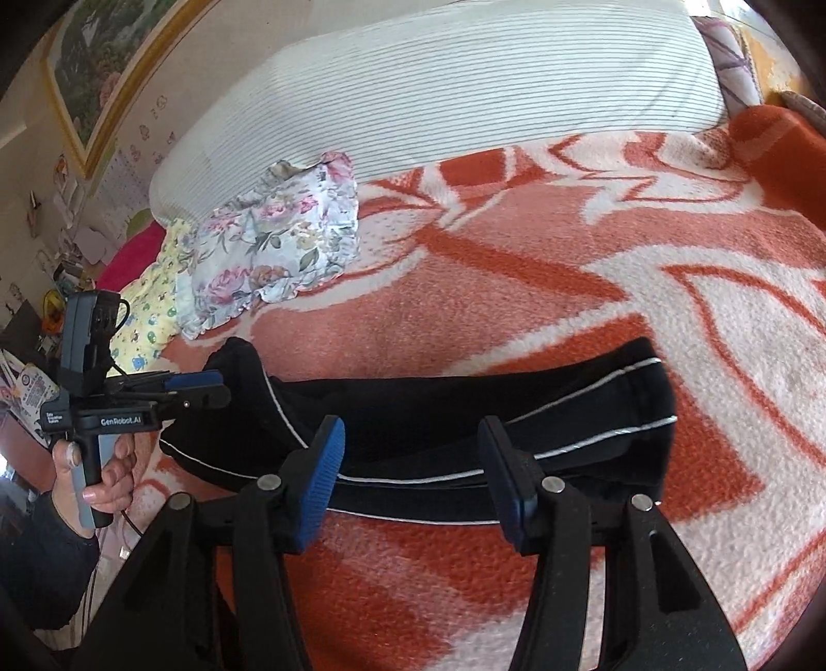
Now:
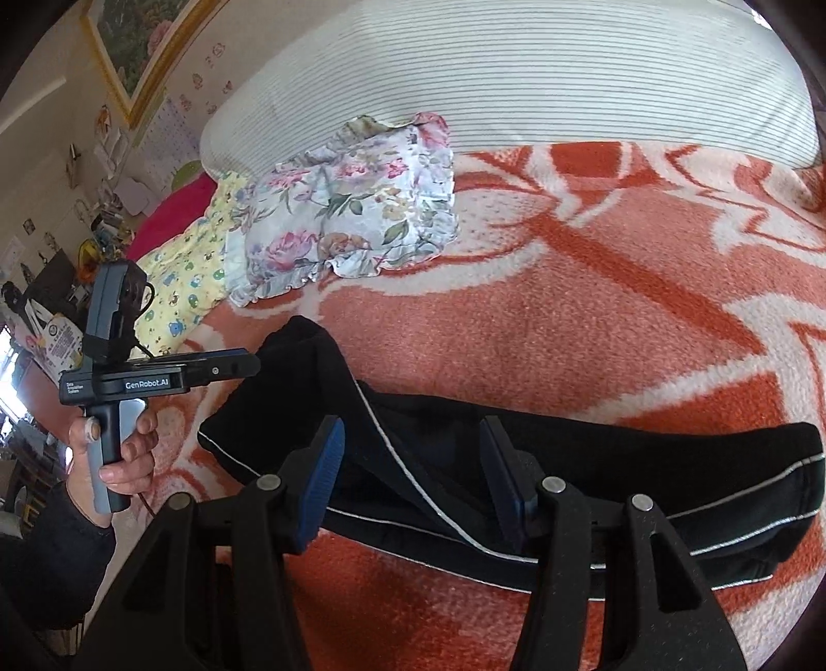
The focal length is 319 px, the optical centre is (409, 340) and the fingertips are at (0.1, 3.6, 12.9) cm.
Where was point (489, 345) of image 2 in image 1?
[371, 337]
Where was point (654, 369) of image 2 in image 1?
[501, 331]
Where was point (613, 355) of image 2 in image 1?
[465, 326]
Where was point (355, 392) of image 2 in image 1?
[266, 387]
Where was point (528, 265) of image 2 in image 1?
[410, 269]
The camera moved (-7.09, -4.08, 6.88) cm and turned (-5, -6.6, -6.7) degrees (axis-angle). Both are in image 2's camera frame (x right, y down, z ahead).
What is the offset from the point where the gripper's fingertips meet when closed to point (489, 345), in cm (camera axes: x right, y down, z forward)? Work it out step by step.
In image 1: (371, 337)
Lens distortion: small
Without the rotation = (371, 337) rotated by (5, 6.6, 6.7) degrees = (410, 307)
Disparity in x = 410 - 489 = -79 px
Pixels from centre = 410 - 409 = 1 px
Depth = (focal length · move right - pixels from centre · move ahead) / disparity = (319 · (-7.09) - 1 · 6.88) / (-79) = (-2261.71 - 6.88) / (-79) = -2268.59 / (-79) = 28.7 cm
Right of the camera ≈ 7.4 cm
Down from the camera ≈ 0.4 cm
From the fingertips = (right, down, depth) - fingertips = (7.4, 0.4, 28.7) - (0.1, 3.6, 12.9) = (7.3, -3.2, 15.8) cm
Would the fingertips close on that exact spot? no
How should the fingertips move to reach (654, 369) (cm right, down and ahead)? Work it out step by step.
In image 1: (501, 331)
Lens distortion: too large to triangulate
Estimated depth ≈ 18.3 cm
Right of the camera ≈ 18.2 cm
Down from the camera ≈ 2.2 cm
From the fingertips = (right, down, depth) - fingertips = (18.2, 2.2, 18.3) - (0.1, 3.6, 12.9) = (18.1, -1.4, 5.4) cm
Would the fingertips close on that exact spot? no
